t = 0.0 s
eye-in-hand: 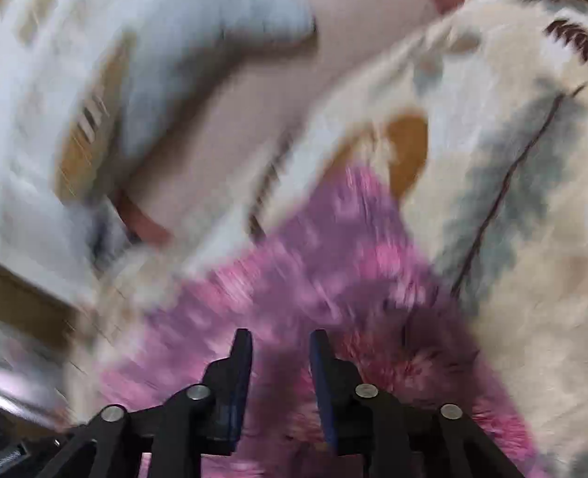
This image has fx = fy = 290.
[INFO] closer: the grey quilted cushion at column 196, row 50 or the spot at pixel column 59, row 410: the grey quilted cushion at column 196, row 50
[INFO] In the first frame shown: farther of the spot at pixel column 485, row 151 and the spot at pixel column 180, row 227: the spot at pixel column 180, row 227
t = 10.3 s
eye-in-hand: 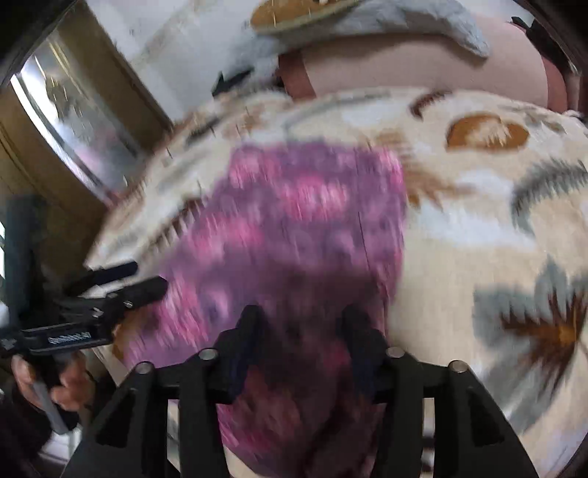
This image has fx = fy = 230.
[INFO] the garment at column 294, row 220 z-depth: 0.183 m
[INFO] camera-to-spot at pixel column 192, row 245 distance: 0.195 m
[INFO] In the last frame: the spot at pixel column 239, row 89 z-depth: 0.541 m
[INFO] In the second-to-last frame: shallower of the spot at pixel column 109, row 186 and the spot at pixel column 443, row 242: the spot at pixel column 443, row 242
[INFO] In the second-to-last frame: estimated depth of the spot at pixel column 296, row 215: 0.217 m
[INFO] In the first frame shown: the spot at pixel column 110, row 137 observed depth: 0.338 m
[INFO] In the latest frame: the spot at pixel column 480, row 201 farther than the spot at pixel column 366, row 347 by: 0.087 m
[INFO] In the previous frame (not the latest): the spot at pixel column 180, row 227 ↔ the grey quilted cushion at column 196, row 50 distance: 0.324 m
